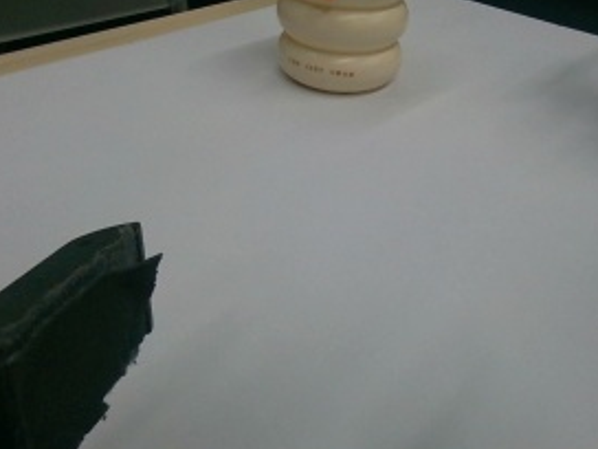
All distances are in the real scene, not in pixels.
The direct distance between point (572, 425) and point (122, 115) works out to 32.0cm.
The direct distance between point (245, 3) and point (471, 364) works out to 50.5cm.
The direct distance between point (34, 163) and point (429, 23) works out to 40.9cm.
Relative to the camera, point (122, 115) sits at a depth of 34.0cm.
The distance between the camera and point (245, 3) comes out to 56.3cm.
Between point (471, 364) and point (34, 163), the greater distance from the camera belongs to point (34, 163).
